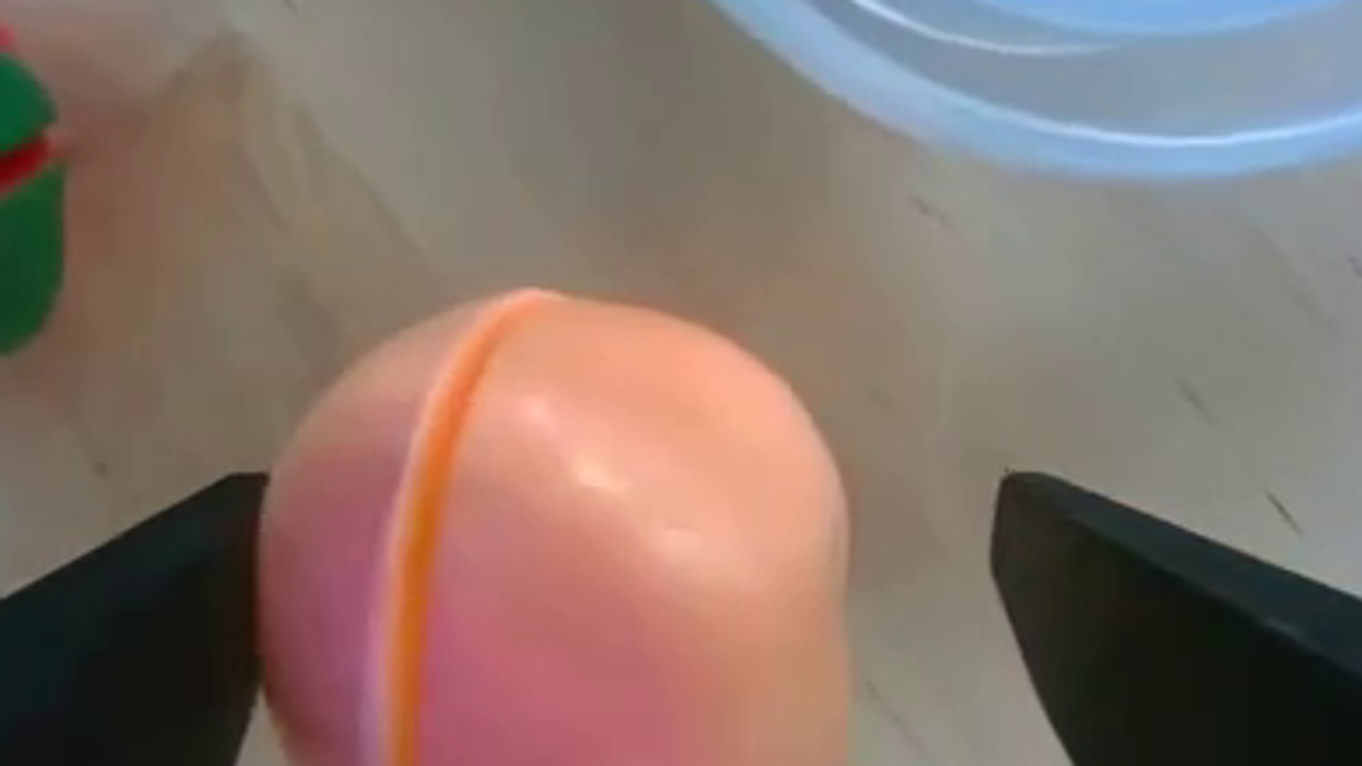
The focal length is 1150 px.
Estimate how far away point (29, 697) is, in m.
0.063
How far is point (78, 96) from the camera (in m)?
0.126
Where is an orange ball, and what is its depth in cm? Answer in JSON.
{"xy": [554, 571], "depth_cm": 8.4}
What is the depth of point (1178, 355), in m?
0.115
